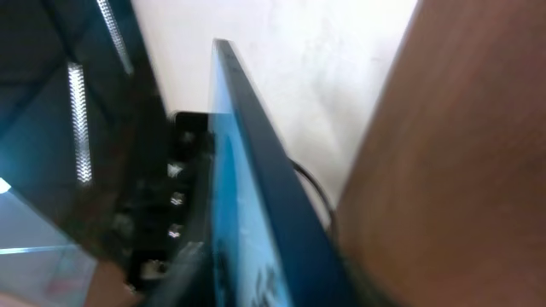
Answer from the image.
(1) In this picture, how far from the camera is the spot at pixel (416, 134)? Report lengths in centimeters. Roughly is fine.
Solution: Roughly 40cm from the viewpoint.
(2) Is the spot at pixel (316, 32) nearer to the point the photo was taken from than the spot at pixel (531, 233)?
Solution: no
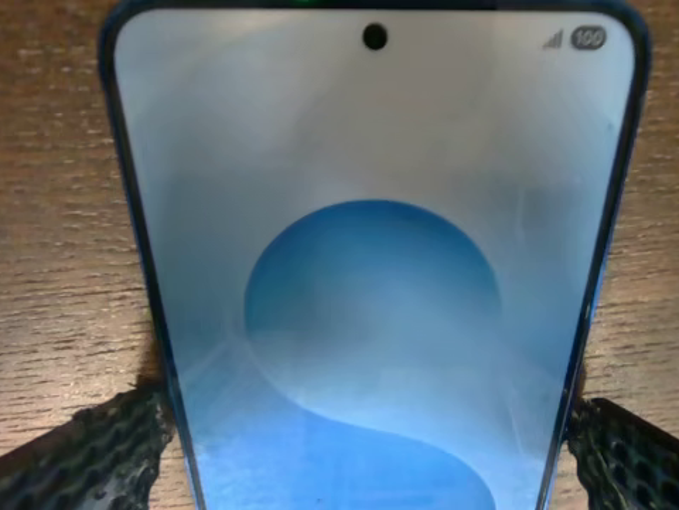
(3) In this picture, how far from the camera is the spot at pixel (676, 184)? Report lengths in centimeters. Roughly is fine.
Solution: Roughly 7cm from the viewpoint.
